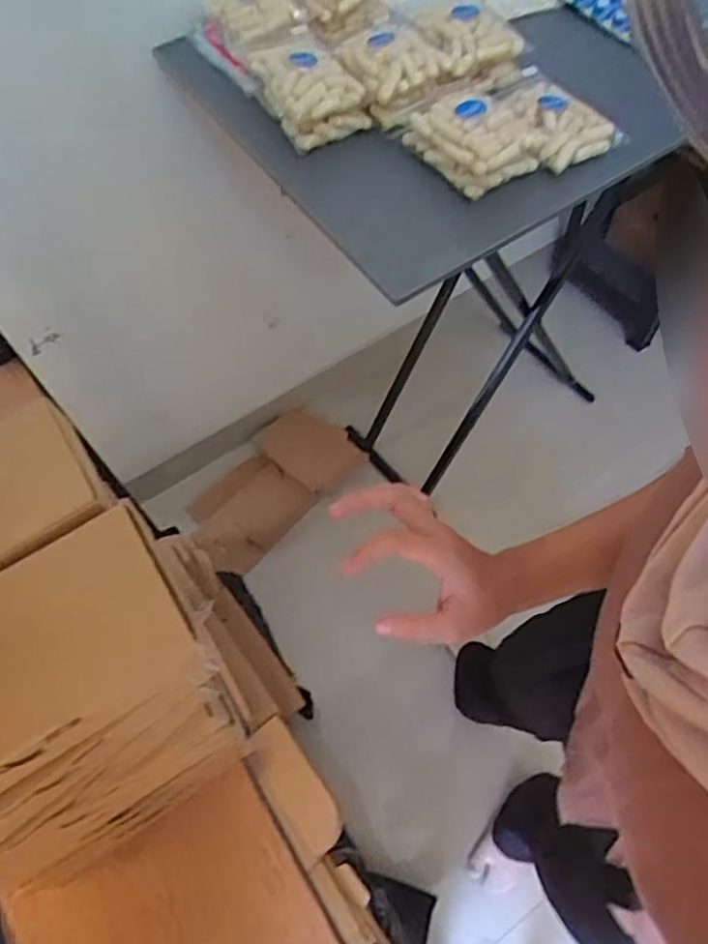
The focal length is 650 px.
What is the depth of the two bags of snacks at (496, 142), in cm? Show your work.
Edges: (398, 134), (621, 139)
Real size ≈ 21.8 cm
Apparent size = √((621 − 398)² + (139 − 134)²) = 223 px
Depth = focal length × real size ÷ apparent size = 650 × 21.8 ÷ 223 = 63.5 cm
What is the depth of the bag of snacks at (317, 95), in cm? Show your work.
Edges: (294, 39), (333, 142)
Real size ≈ 11.3 cm
Apparent size = √((333 − 294)² + (142 − 39)²) = 110 px
Depth = focal length × real size ÷ apparent size = 650 × 11.3 ÷ 110 = 66.8 cm
